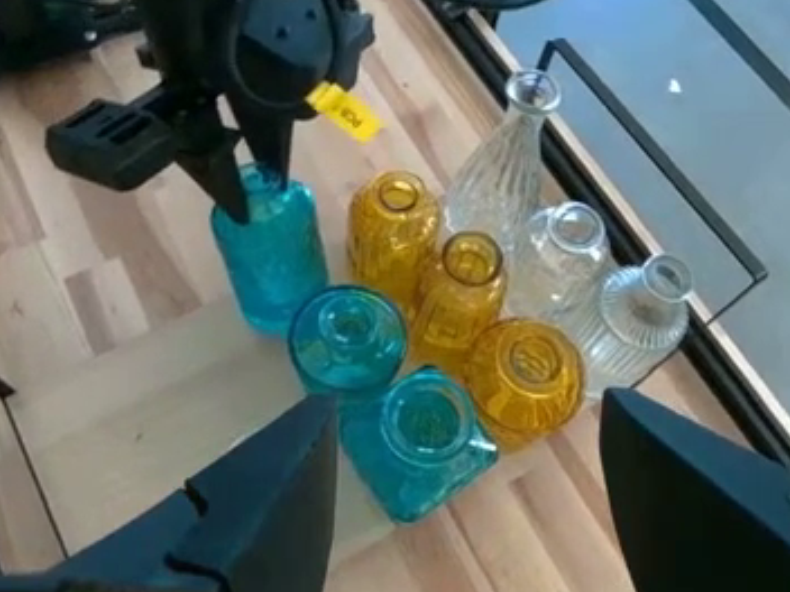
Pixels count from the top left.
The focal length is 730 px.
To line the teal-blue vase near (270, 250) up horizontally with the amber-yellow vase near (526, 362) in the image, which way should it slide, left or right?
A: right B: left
A
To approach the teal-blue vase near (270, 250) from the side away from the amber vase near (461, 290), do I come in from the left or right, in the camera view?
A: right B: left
B
